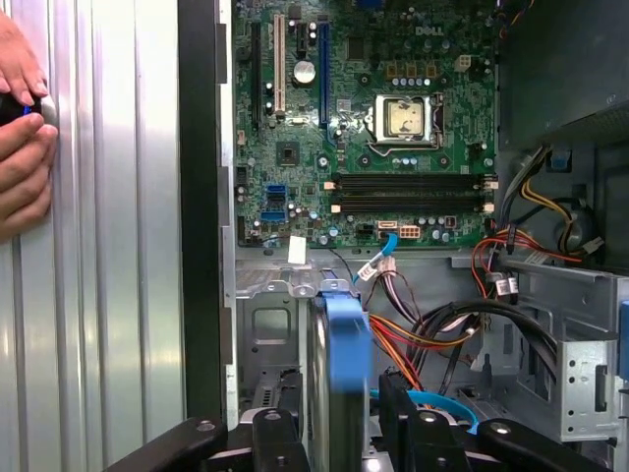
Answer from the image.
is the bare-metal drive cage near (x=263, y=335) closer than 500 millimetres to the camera yes
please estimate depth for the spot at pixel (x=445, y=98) Roughly 368 millimetres.
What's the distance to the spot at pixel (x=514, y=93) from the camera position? Its depth is about 357 millimetres.
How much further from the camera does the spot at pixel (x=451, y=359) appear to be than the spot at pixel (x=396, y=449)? 275 millimetres farther.
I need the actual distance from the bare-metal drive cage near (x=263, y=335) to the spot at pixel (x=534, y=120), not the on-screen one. Looks like 312 millimetres.
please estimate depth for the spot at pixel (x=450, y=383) About 394 millimetres.
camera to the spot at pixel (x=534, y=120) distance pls 326 millimetres or so.
